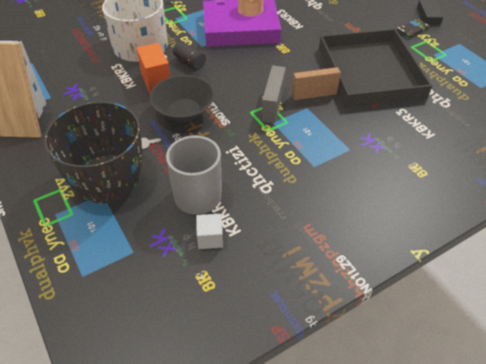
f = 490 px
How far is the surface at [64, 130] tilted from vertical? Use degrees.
Around 4 deg
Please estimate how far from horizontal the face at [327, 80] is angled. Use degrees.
Around 90 deg
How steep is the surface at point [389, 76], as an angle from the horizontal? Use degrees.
Around 0 deg
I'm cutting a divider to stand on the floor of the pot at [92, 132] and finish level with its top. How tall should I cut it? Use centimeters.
Around 10 cm
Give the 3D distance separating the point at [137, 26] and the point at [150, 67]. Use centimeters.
Around 11 cm
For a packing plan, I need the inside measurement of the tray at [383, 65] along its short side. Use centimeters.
Around 15 cm
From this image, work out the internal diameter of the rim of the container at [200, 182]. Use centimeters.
Around 7 cm
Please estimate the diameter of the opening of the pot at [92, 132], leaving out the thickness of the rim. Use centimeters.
Around 13 cm
